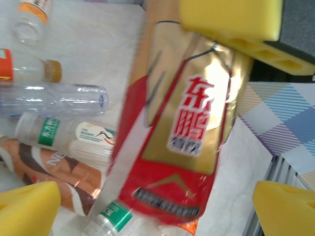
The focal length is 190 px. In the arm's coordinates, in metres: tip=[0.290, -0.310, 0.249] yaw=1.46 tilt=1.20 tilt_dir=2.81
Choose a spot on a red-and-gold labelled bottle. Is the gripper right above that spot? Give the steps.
Red-and-gold labelled bottle: at (187, 128)
Going straight down, the gripper lands at: (143, 200)
Offset right in the picture ≈ 0.004 m
Offset up in the picture ≈ 0.025 m
Picture right, in the arm's axes = (cos(yaw), sin(yaw)) = (cos(1.46), sin(1.46)) = (0.111, 0.994)
Picture up, in the arm's axes = (-sin(yaw), cos(yaw)) = (-0.994, 0.111)
Move = offset right × picture right + offset up × picture up = 0.004 × (0.111, 0.994) + 0.025 × (-0.994, 0.111) = (-0.024, 0.007) m
New position = tip + move = (0.290, -0.310) + (-0.024, 0.007) = (0.266, -0.303) m
Distance to move = √((-0.024)² + 0.007²) = 0.025 m
Lined up (within 0.02 m)? 0.025 ≥ 0.02, so no
